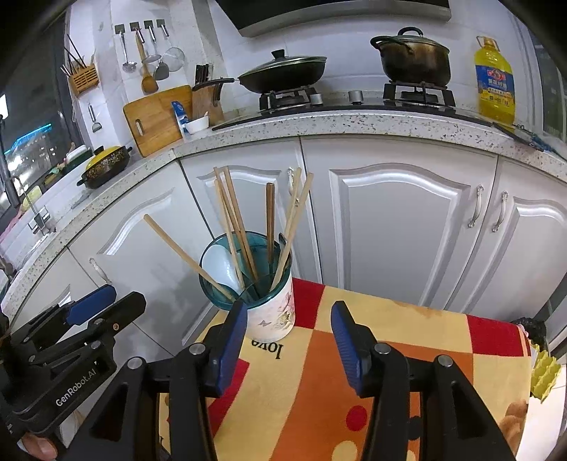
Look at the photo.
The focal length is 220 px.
(1) how far is pixel (244, 234) from pixel (337, 156) in real life
No need to be exact.
Solution: 28 cm
(2) distance camera pixel (408, 255)
No need to be exact.
Solution: 52 cm
(3) Let me know the depth of pixel (280, 435). No need to be exact.
Solution: 21 cm
(4) If you stretched a string from pixel (408, 255) straight to pixel (280, 435), how long would it be? No need to be exact.
Solution: 51 cm
